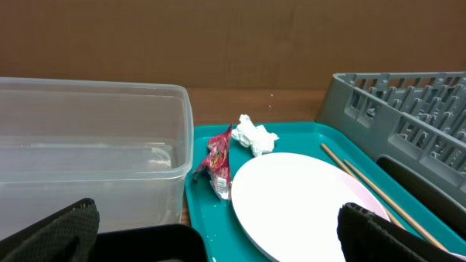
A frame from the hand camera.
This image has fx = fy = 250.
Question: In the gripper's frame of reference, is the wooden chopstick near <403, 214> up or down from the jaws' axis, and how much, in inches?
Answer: down: 6.9 inches

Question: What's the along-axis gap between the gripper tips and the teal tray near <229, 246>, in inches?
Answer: approx. 4.1 inches

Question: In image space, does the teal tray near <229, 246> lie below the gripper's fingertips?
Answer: yes

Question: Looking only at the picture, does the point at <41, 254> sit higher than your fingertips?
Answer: no

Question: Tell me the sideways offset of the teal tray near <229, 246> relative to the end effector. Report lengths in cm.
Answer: right: 1.1 centimeters

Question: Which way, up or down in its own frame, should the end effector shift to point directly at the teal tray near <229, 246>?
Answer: down

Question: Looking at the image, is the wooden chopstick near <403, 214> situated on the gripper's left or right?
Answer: right

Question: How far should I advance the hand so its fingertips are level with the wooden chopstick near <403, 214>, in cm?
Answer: approx. 16.8 centimeters

